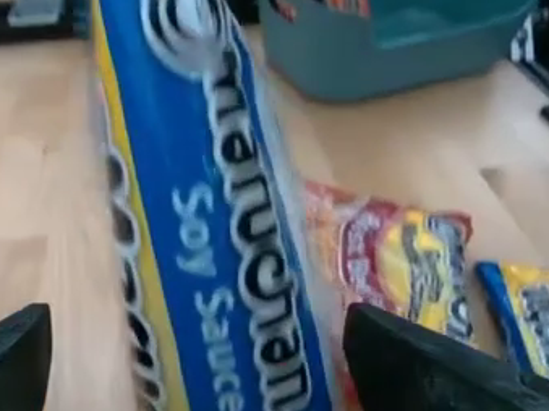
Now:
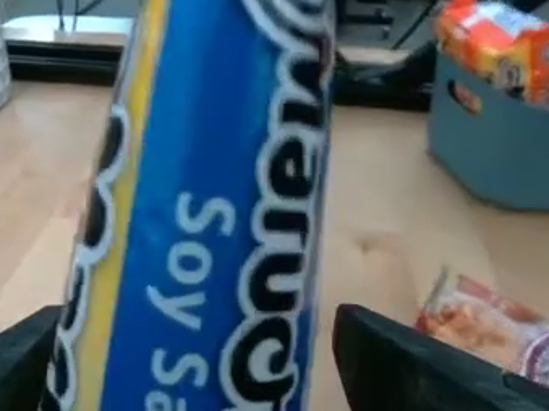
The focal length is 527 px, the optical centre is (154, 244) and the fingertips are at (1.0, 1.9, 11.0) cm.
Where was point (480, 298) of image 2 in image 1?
[314, 193]
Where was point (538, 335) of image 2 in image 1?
[352, 211]
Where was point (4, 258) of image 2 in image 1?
out of view
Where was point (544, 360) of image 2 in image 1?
[353, 231]
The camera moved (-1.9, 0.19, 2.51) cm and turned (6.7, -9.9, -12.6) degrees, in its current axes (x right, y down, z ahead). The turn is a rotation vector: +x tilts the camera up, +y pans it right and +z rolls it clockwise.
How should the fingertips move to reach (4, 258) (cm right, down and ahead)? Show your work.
Match in image 1: out of view, so can't triangulate
Depth ~ 32.9 cm
Right of the camera = (x - centre x) * depth / focal length = (4 - 154) * 32.9 / 527 = -9.4 cm
Down from the camera = (y - centre y) * depth / focal length = (258 - 244) * 32.9 / 527 = 0.9 cm
Offset = (right, down, depth) - fingertips = (-9.4, 0.9, 32.9) - (1.0, 1.9, 11.0) = (-10.4, -1.0, 21.9) cm
Would closing now pinch that exact spot? no
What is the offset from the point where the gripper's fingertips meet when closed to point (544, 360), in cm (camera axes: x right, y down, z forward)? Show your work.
Match in image 1: (353, 231)
Lens distortion: small
With the camera's turn undone = (353, 231) rotated by (-6.7, 9.9, 12.6) degrees = (458, 353)
Disparity in x = 458 - 544 = -86 px
Pixels from centre = 458 - 154 = 304 px
Depth = (focal length * move right - pixels from centre * move ahead) / disparity = (527 * (-1.9) - 304 * 2.51) / (-86) = (-1001.3 - 763.04) / (-86) = -1764.34 / (-86) = 20.5 cm
Right of the camera ~ 15.4 cm
Down from the camera ~ 4.6 cm
Offset = (right, down, depth) - fingertips = (15.4, 4.6, 20.5) - (1.0, 1.9, 11.0) = (14.4, 2.7, 9.5) cm
Would closing now pinch that exact spot? no
